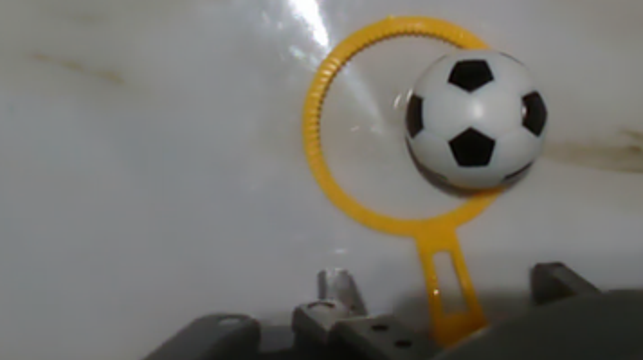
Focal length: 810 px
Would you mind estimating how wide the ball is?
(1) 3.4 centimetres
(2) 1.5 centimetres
(1)
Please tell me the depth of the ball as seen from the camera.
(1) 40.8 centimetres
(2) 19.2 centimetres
(2)
